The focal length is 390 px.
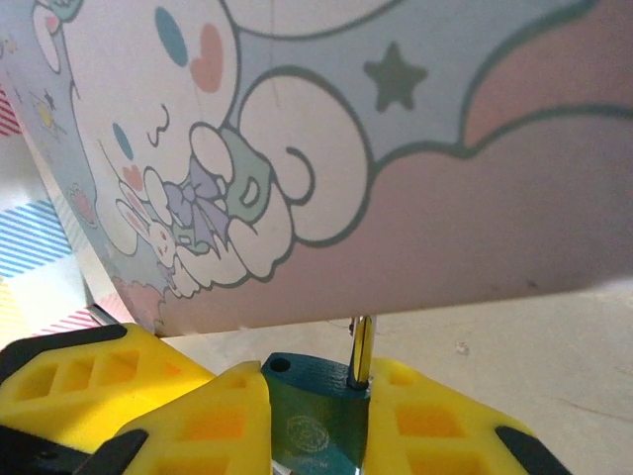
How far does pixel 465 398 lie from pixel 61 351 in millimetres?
117

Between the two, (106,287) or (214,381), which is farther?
(106,287)

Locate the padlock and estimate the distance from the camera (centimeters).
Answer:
[315,421], 7.8 centimeters

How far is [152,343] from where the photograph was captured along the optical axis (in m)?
0.120

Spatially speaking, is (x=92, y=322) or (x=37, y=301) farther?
(x=92, y=322)

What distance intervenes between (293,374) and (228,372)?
1.4 cm

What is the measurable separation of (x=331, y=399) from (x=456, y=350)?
0.081 metres

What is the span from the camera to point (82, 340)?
0.123 meters

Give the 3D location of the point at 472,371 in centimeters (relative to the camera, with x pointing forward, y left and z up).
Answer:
(14.0, -5.8, -4.8)

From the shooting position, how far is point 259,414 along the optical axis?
0.226 ft

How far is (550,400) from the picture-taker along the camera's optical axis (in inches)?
4.85

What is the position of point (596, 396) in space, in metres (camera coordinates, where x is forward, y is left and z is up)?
(0.113, -0.084, -0.046)

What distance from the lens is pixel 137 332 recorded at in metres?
0.124

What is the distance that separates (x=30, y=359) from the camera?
0.393 ft

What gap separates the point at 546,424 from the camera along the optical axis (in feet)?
0.419

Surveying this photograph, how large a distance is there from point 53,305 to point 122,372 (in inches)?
21.50

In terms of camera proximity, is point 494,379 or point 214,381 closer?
point 214,381

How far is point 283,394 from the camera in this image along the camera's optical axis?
81 millimetres
